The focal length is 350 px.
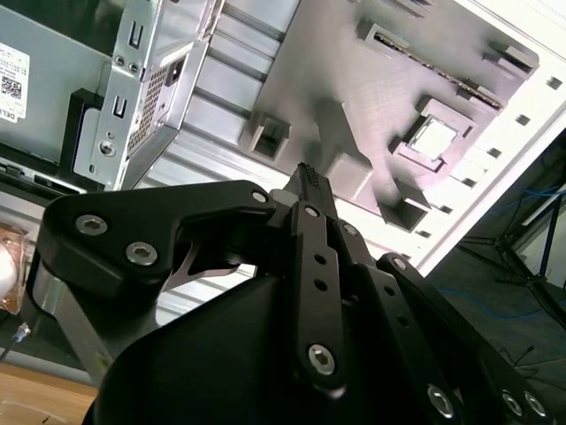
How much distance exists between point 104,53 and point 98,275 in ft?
0.512

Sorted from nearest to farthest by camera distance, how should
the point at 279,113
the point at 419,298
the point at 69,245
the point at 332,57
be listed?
the point at 69,245 → the point at 419,298 → the point at 332,57 → the point at 279,113

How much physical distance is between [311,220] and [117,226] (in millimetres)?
62

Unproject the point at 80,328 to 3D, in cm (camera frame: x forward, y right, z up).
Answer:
(7.3, -4.3, -2.5)

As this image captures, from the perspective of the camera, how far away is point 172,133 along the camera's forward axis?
34.8 centimetres

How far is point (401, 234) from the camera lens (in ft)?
1.420

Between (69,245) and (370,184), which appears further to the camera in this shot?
(370,184)

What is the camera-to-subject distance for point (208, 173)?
1.294 ft

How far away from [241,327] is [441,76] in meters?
0.333

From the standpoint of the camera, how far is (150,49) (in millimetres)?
166

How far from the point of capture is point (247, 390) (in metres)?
0.061

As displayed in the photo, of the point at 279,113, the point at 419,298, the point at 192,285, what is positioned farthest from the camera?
the point at 192,285

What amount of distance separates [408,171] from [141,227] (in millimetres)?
345

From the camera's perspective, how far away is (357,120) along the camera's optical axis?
1.151 feet

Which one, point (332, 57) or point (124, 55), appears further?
point (332, 57)

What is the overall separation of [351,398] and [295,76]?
30.9 cm

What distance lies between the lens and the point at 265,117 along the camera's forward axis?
34.2cm

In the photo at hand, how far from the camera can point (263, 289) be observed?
0.286 feet

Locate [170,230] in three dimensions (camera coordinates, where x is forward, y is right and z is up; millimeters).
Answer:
(86, -27, -5)

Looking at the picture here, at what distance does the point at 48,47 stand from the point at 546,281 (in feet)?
4.522

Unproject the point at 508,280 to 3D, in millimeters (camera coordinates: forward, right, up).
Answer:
(1584, 1037, -322)

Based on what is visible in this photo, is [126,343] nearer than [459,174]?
Yes

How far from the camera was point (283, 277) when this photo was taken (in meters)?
0.096
